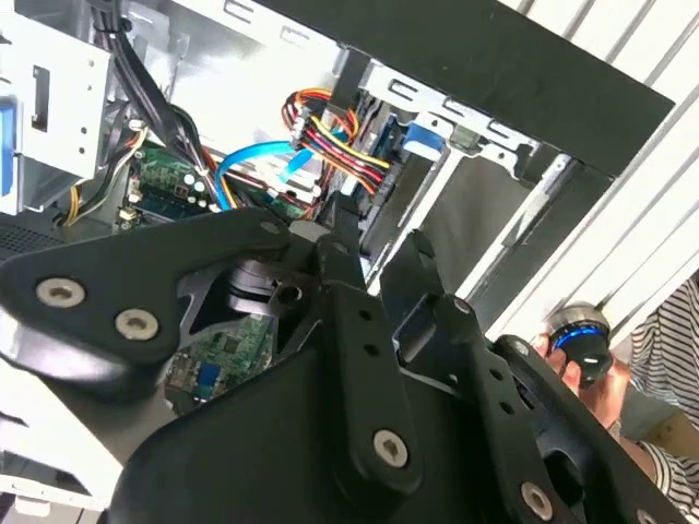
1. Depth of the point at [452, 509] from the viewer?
The camera is 0.067 m from the point at [452, 509].
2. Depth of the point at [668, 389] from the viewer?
The camera is 0.749 m from the point at [668, 389].
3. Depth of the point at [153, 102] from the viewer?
The camera is 0.222 m from the point at [153, 102].
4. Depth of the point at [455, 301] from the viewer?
The camera is 0.125 m from the point at [455, 301].
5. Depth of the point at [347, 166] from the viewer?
The camera is 0.207 m from the point at [347, 166].
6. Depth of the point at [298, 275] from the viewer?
The camera is 0.105 m from the point at [298, 275].
